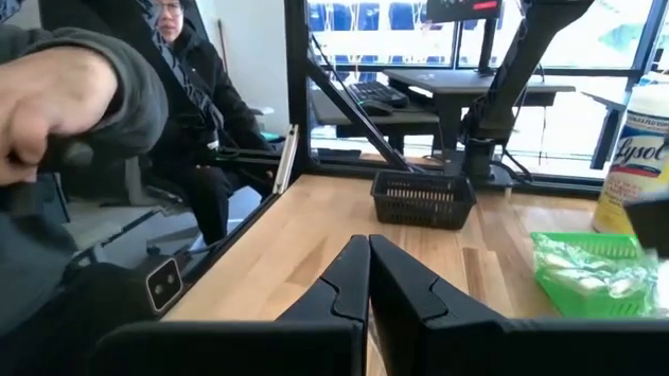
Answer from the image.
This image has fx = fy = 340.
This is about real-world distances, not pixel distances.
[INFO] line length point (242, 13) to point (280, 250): 124.2 inches
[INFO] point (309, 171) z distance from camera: 29.3 inches
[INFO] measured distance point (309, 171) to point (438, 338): 27.6 inches
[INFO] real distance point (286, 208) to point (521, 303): 14.8 inches
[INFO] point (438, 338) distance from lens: 2.0 inches
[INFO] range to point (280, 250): 18.5 inches
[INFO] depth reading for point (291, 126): 27.9 inches
